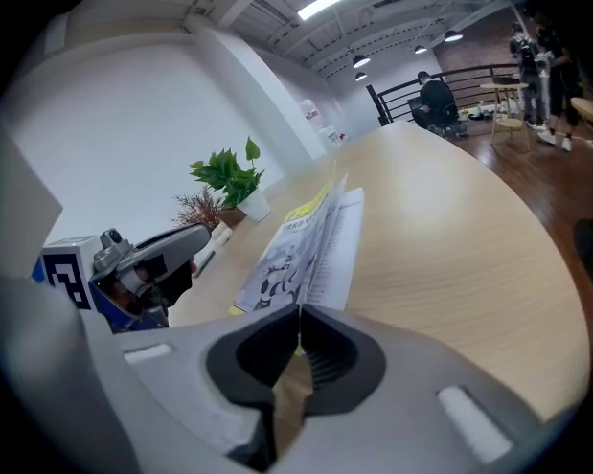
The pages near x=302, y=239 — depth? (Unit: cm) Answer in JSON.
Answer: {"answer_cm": 23.5}
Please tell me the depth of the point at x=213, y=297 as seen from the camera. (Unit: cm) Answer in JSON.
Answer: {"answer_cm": 32.4}
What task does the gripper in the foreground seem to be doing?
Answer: It seems to be handling a booklet or magazine, perhaps to pick it up or turn its pages.
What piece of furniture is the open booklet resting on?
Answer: On a wooden table
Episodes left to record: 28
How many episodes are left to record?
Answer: There are 28 episodes left to record.
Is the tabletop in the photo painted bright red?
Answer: No, the tabletop is a light wood colour.
